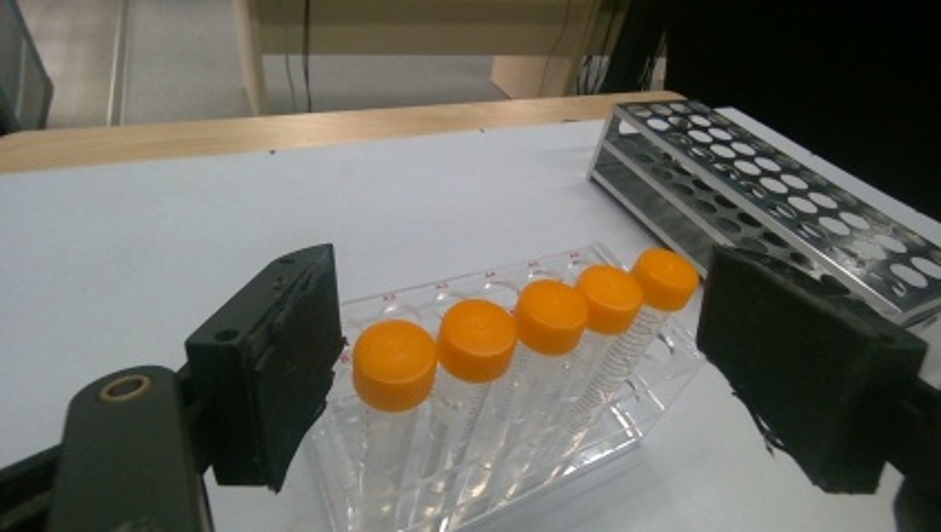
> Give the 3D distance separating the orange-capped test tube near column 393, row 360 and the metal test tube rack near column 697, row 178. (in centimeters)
33.3 cm
